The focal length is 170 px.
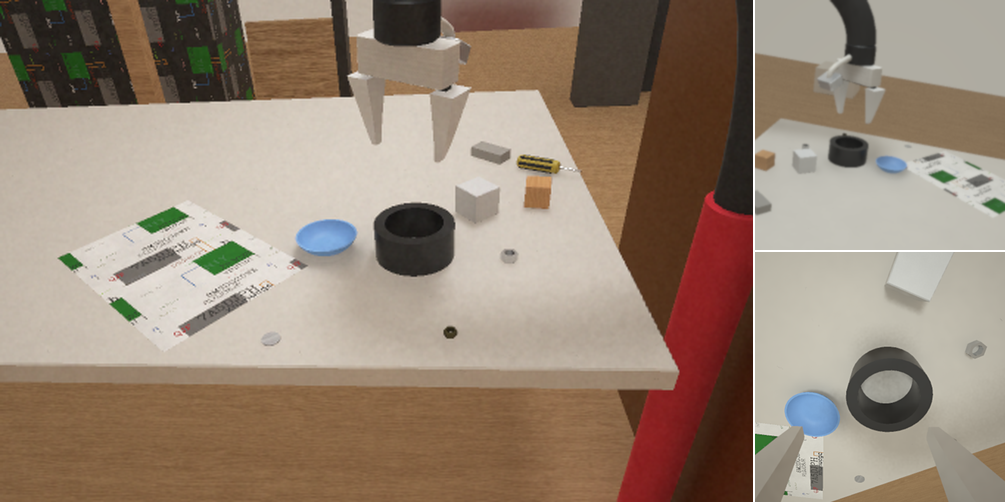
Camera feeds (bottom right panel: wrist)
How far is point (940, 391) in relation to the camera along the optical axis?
10.14 inches

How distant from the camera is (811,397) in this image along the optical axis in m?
0.250

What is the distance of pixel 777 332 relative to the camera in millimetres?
211

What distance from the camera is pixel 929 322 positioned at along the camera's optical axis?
21.5 centimetres

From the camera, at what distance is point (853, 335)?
218 millimetres

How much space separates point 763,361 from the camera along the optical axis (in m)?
0.227

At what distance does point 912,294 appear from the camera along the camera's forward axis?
0.162 metres

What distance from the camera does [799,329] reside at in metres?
0.211

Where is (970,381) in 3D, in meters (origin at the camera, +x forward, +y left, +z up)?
(0.252, -0.129, -0.007)

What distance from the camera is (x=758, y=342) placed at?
0.215 metres
